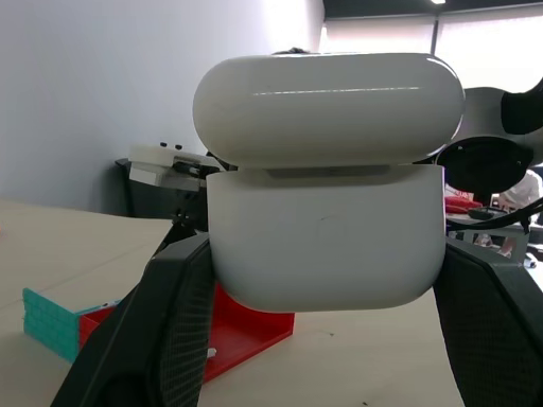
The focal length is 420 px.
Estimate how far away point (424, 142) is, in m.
0.077
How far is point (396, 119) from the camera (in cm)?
7.4
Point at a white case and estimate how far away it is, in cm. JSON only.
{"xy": [328, 183], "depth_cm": 8.6}
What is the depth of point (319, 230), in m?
0.086
